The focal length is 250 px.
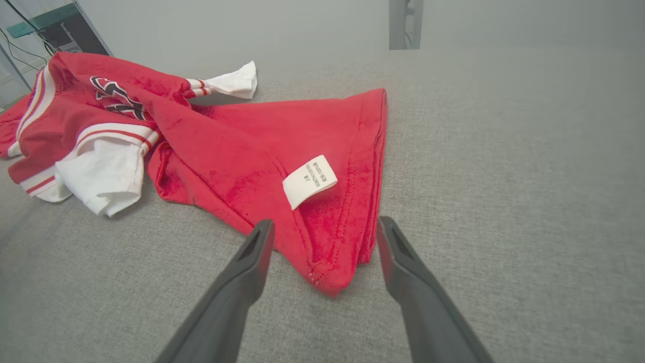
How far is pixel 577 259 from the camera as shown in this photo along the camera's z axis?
0.363ft

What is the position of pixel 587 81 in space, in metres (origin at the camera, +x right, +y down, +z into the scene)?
(0.226, -0.086, 0.206)

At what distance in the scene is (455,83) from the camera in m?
0.233

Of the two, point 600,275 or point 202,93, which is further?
point 202,93

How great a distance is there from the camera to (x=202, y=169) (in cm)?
17.8

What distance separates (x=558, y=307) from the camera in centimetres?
9.9

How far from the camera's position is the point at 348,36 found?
1.940ft

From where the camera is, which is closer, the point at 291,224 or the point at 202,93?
the point at 291,224

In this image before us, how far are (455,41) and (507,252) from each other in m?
0.569

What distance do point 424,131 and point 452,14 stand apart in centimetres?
47.5

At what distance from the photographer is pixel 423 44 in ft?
1.831

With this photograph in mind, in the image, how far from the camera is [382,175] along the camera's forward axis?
0.545 feet

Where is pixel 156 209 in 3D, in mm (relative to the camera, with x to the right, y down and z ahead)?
(-124, 21, 187)

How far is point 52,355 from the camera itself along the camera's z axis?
0.133 meters

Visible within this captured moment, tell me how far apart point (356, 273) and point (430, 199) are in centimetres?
6.2

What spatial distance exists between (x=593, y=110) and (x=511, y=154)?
0.288ft

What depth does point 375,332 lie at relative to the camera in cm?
10.6

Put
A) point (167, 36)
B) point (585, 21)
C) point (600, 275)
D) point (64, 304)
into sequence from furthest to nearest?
point (167, 36)
point (585, 21)
point (64, 304)
point (600, 275)

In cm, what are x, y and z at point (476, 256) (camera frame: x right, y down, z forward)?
(7.3, 3.6, 12.0)

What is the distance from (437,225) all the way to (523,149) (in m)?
0.087

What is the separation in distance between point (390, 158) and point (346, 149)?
0.032 metres

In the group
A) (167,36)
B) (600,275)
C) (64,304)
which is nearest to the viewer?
(600,275)
